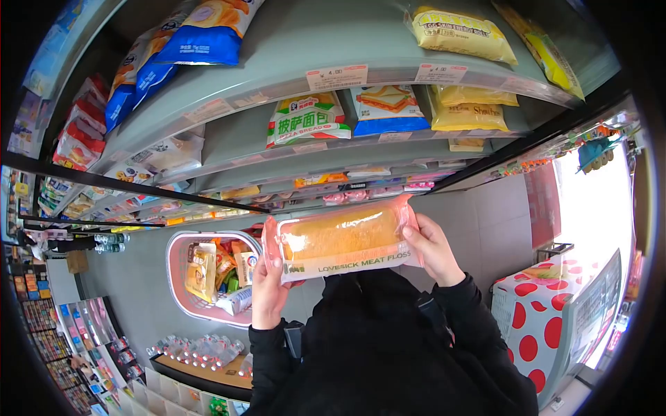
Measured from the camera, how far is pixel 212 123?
0.374 meters

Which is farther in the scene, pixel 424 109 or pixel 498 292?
pixel 498 292

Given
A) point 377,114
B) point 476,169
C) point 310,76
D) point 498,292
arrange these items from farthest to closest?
point 498,292, point 476,169, point 377,114, point 310,76

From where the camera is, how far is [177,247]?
2.130 feet

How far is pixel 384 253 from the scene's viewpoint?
28.2cm

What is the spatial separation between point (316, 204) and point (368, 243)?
2.809ft

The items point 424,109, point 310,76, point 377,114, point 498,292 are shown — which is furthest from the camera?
point 498,292

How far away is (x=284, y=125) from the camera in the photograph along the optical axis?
340 millimetres

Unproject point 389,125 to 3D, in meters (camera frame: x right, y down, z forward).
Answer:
(0.103, -0.125, 0.316)

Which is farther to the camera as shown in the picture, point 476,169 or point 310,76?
point 476,169

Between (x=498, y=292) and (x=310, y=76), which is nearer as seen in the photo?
(x=310, y=76)

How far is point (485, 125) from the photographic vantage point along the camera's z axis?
0.956 feet

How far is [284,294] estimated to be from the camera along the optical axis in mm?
350

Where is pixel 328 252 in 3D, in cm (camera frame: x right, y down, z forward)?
(0.4, 7.1, 30.0)

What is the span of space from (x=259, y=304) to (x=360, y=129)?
0.325 meters

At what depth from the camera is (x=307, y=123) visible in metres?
0.323

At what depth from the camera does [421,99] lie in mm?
336

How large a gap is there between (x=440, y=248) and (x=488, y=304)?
4.902ft

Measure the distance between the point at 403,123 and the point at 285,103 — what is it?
0.673 ft

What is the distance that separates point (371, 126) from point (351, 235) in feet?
0.564

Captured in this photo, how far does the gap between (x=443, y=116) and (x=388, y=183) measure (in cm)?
62.1

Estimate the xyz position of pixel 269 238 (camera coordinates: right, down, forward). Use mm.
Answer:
(-90, 57, 333)

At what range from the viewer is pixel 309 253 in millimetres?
304
